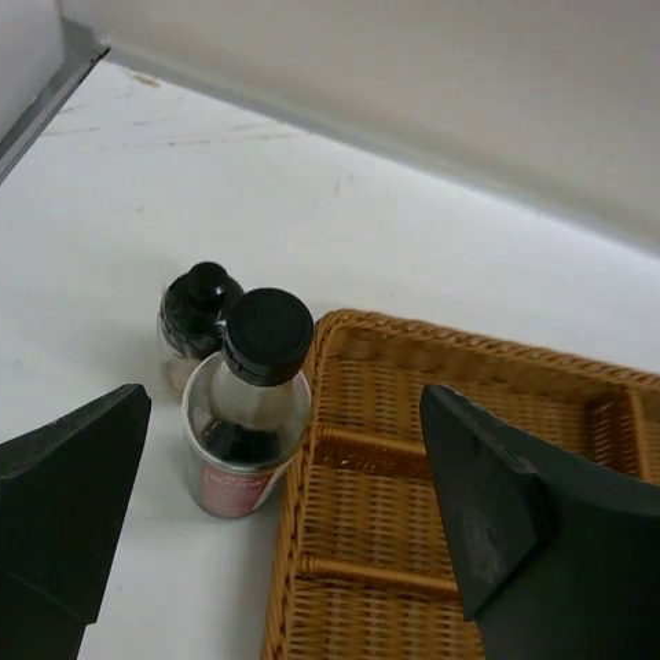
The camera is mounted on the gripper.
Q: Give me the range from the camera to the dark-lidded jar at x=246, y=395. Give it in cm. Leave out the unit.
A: 22.0
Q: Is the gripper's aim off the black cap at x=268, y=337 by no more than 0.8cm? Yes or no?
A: no
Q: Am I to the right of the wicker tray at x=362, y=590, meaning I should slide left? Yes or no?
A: no
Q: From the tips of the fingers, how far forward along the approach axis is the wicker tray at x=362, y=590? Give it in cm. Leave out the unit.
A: 2.0
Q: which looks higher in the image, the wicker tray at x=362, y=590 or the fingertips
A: the fingertips
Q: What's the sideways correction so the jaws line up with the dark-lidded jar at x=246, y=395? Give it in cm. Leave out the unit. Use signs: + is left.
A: 1.7
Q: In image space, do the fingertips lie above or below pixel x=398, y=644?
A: above
